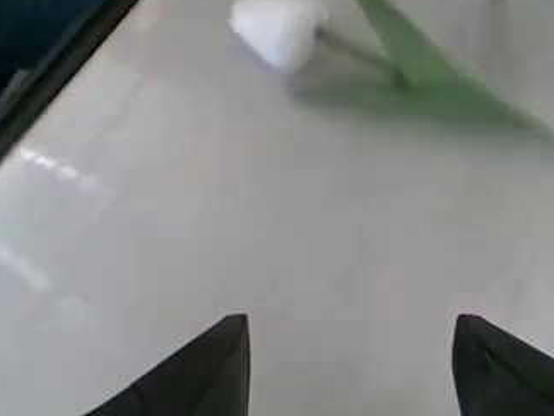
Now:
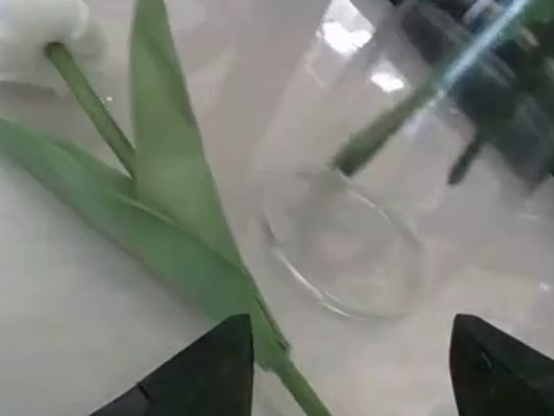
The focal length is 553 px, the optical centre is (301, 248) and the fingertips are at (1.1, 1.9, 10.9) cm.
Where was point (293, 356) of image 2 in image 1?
[551, 122]
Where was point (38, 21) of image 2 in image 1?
[307, 29]
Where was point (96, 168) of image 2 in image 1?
[379, 83]
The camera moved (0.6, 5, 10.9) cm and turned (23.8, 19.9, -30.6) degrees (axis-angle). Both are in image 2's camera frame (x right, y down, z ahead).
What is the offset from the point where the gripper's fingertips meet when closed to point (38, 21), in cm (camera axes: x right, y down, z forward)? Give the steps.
In image 1: (307, 29)
Lens distortion: small
Without the rotation = (307, 29) rotated by (-23.8, -19.9, 30.6) degrees = (170, 240)
Shift in y = 240 - 21 = 219 px
Pixels from centre = 240 - 248 = -8 px
Depth = (focal length · move down - pixels from centre · move ahead) / shift = (553 · 5 - (-8) · 10.9) / 219 = (2765 - (-87.2)) / 219 = 2852.2 / 219 = 13.0 cm
Right of the camera = (x - centre x) · depth / focal length = (38 - 301) · 13.0 / 553 = -6.2 cm
Down from the camera = (y - centre y) · depth / focal length = (21 - 248) · 13.0 / 553 = -5.3 cm
From the fingertips = (right, down, depth) - fingertips = (-6.2, -5.3, 13.0) - (1.1, 1.9, 10.9) = (-7.3, -7.2, 2.1) cm
Would closing now pinch that exact spot? no
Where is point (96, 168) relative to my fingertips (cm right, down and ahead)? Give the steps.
In image 1: (379, 83)
Lens distortion: small
Without the rotation = (379, 83) rotated by (-23.8, -19.9, 30.6) degrees = (203, 319)
Shift in y = 319 - 168 = 151 px
Pixels from centre = 319 - 248 = 71 px
Depth = (focal length · move down - pixels from centre · move ahead) / shift = (553 · 5 - 71 · 10.9) / 151 = (2765 - 773.9) / 151 = 1991.1 / 151 = 13.2 cm
Right of the camera = (x - centre x) · depth / focal length = (96 - 301) · 13.2 / 553 = -4.9 cm
Down from the camera = (y - centre y) · depth / focal length = (168 - 248) · 13.2 / 553 = -1.9 cm
From the fingertips = (right, down, depth) - fingertips = (-4.9, -1.9, 13.2) - (1.1, 1.9, 10.9) = (-6.0, -3.8, 2.3) cm
Would closing now pinch that exact spot? no
